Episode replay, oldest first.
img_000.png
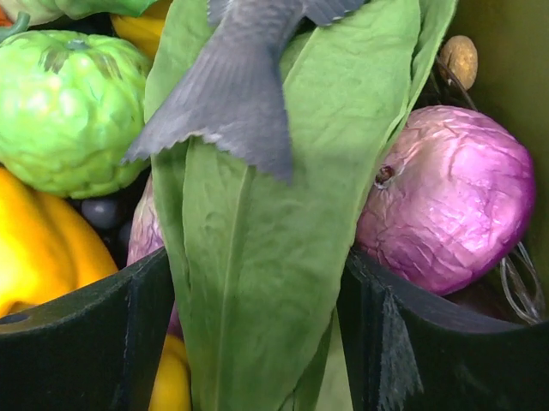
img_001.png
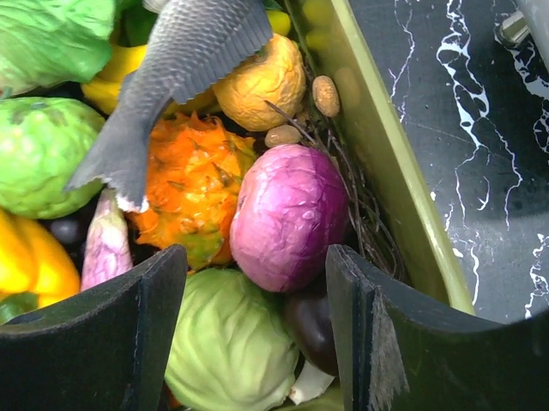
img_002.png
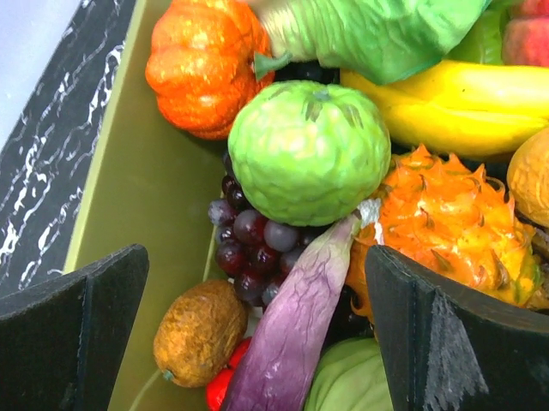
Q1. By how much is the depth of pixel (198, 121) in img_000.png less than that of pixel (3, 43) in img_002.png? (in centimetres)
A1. 36.6 cm.

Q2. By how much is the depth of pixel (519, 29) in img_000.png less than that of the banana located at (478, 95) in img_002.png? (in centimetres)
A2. 6.1 cm.

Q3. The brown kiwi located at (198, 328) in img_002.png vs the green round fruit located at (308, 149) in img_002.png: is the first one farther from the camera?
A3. Yes.

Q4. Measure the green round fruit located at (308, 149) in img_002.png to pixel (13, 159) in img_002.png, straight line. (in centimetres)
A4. ~48.2 cm.

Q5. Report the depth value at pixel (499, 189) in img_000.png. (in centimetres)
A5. ~11.8 cm.

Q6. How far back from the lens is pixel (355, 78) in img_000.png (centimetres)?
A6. ~10.8 cm.

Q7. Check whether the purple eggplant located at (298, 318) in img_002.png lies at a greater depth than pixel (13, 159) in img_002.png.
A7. No.

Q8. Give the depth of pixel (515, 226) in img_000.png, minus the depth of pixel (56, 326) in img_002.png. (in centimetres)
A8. 3.3 cm.

